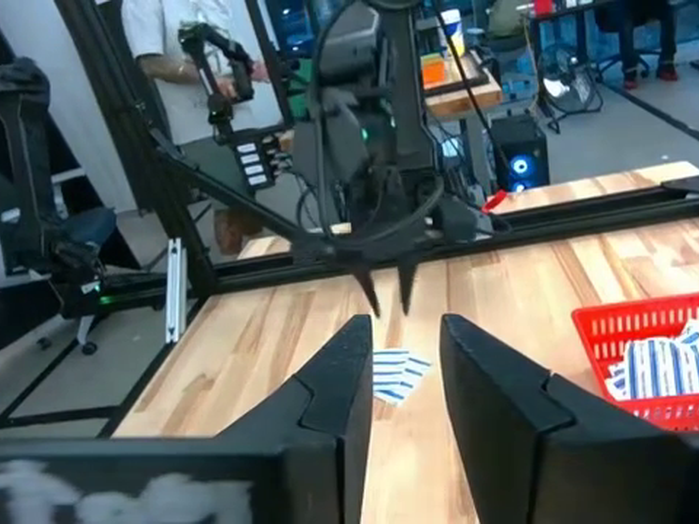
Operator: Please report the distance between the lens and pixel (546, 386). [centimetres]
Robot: 6.9
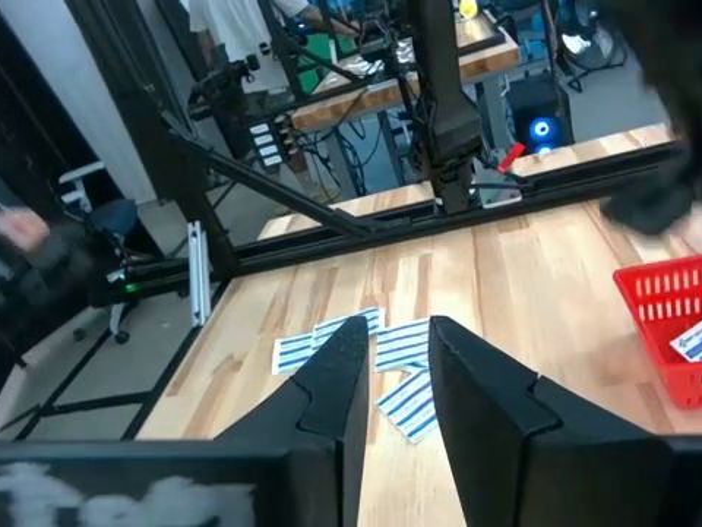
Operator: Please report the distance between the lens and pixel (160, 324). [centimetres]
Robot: 261.1
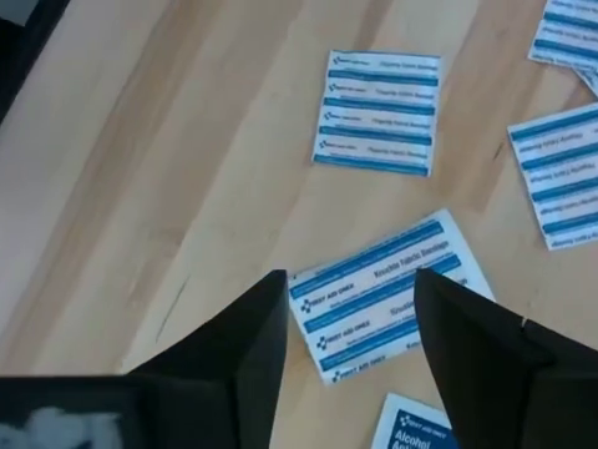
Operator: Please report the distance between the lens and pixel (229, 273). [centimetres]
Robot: 21.2
